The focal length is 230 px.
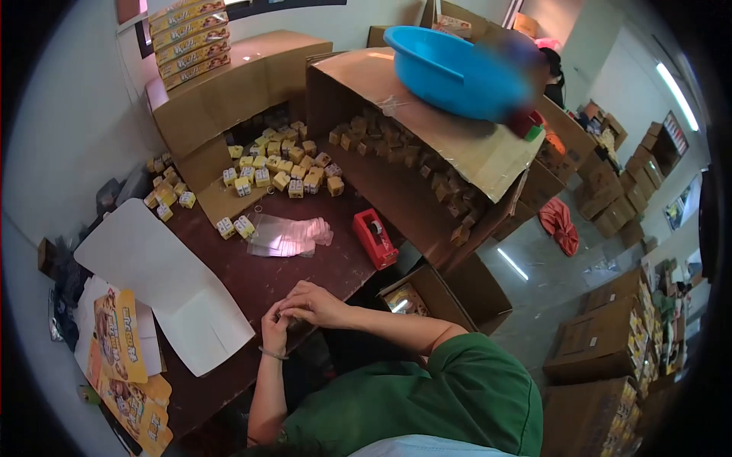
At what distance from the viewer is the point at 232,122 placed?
22.57 inches

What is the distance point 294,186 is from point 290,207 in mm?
63

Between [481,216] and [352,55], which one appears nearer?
[352,55]

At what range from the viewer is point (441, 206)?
73.0cm

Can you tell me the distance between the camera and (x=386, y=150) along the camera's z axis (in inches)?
31.68

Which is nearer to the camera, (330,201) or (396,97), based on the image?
(396,97)

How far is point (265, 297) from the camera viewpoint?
1.731 feet

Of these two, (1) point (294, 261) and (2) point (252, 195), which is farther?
(2) point (252, 195)

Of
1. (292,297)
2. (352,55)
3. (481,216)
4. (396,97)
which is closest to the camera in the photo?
(292,297)

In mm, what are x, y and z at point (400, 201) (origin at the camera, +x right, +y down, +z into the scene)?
(125, -66, 713)

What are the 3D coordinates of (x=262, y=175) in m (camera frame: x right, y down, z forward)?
(-0.296, -0.146, 0.659)

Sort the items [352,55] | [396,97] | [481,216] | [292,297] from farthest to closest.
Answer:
[481,216], [352,55], [396,97], [292,297]

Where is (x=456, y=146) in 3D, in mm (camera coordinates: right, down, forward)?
(192, -154, 423)

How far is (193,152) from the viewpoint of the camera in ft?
1.78

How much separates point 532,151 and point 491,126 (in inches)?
5.30

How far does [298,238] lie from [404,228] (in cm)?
30.0

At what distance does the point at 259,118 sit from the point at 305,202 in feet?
1.48

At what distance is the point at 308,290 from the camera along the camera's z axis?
0.42m

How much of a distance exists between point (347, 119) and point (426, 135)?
0.48m

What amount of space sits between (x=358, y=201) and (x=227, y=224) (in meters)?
0.39

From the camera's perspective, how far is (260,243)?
59.9cm

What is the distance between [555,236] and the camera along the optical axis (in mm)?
1427

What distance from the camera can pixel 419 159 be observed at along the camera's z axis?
77.4 centimetres
